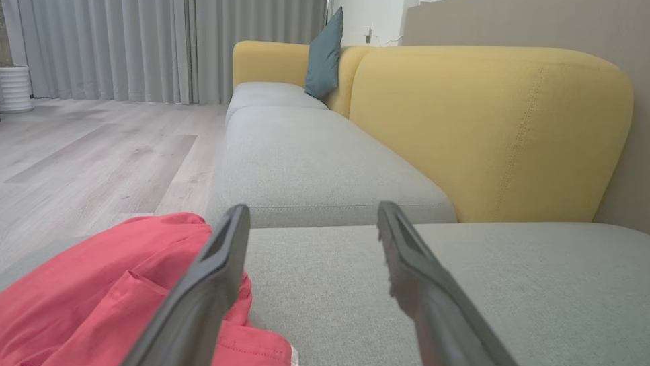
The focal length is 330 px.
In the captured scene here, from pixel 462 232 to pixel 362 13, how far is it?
7.668 feet

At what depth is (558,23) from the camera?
92.1 centimetres

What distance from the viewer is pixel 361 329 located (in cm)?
31.6

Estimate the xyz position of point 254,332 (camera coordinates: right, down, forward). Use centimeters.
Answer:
(-5.3, 11.4, 24.6)

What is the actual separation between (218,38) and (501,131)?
3358 mm

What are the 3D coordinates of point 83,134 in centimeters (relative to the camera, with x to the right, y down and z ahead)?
(-161.3, -32.1, 210.5)

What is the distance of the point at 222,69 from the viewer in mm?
3485

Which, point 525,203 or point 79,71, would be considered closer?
point 525,203

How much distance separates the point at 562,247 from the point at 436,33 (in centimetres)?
129.0

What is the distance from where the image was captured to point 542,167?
68.9cm

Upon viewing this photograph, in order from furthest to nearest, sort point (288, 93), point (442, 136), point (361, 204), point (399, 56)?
point (288, 93) → point (399, 56) → point (442, 136) → point (361, 204)

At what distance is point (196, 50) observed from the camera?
3361mm

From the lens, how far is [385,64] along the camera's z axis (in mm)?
1318

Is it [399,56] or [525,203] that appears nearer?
[525,203]

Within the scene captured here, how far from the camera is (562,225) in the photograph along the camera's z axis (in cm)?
63.4

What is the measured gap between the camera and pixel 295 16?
11.369ft

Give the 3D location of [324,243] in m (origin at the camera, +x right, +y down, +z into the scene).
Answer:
(-0.001, 0.086, 0.468)

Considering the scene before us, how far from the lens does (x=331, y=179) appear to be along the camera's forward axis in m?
0.752

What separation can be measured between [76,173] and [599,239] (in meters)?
1.926

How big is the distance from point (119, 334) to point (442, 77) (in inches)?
36.79

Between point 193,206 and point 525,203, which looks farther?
point 193,206

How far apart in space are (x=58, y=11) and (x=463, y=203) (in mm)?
3985

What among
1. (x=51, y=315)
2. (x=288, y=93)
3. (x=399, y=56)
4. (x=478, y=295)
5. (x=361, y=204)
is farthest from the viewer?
(x=288, y=93)
